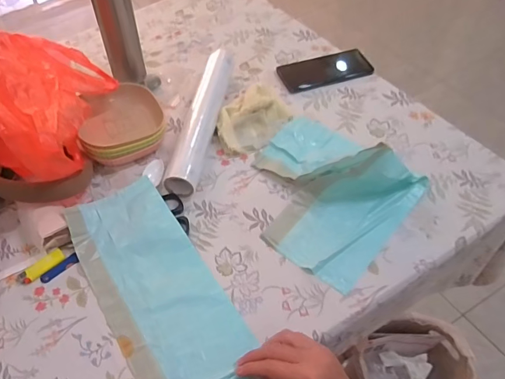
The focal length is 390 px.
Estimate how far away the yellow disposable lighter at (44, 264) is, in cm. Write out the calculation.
Endpoints: (23, 280), (63, 252)
True span ≈ 6.8 cm
Apparent span = √((63 - 23)² + (280 - 252)²) = 49 px
Depth = focal length × true span / apparent span = 390 × 6.8 / 49 = 54.1 cm
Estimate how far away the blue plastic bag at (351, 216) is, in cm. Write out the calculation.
Endpoints: (258, 152), (384, 248)
True span ≈ 22.1 cm
Apparent span = √((384 - 258)² + (248 - 152)²) = 158 px
Depth = focal length × true span / apparent span = 390 × 22.1 / 158 = 54.6 cm
